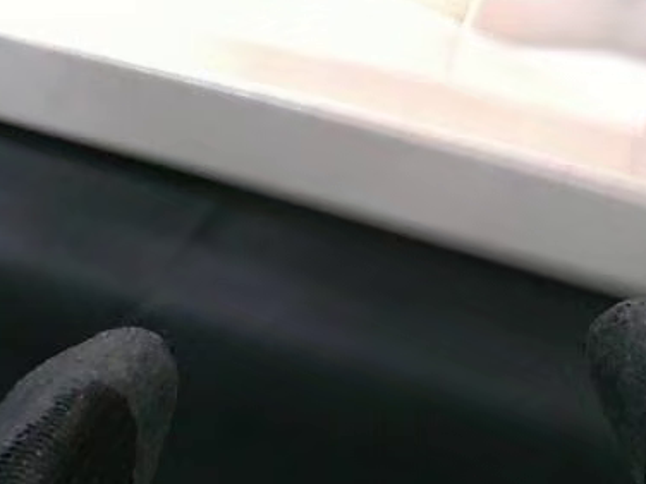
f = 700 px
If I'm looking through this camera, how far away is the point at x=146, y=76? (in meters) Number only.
0.20
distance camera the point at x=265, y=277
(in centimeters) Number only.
19
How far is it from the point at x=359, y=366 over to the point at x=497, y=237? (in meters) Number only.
0.05
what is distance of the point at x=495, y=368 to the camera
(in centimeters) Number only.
17
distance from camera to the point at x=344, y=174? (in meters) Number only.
0.19
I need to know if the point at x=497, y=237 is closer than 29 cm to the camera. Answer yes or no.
yes
